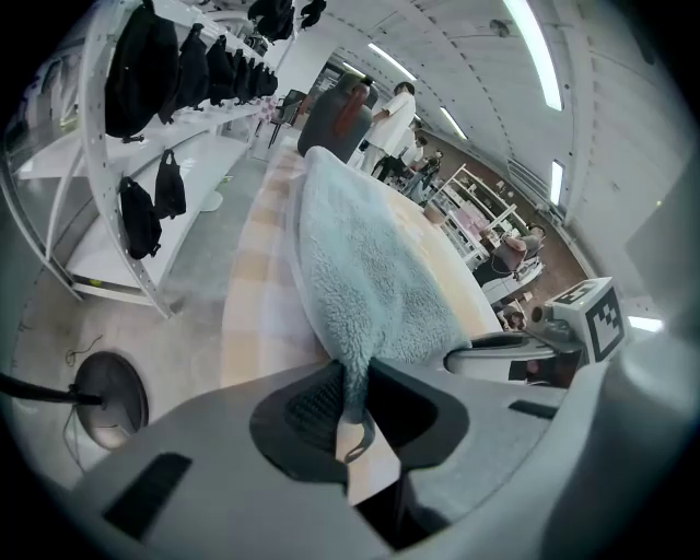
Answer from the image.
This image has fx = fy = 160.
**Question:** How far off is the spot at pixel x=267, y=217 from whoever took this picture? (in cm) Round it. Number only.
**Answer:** 17

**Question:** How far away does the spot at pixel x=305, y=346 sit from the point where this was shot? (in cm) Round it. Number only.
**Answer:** 12

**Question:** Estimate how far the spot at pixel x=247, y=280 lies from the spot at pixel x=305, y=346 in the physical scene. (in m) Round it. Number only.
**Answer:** 0.07

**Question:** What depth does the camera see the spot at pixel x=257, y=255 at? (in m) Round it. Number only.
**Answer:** 0.14

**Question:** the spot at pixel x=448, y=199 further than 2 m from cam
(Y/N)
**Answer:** Y

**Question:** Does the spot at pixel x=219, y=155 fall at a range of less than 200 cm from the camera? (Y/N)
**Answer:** Y

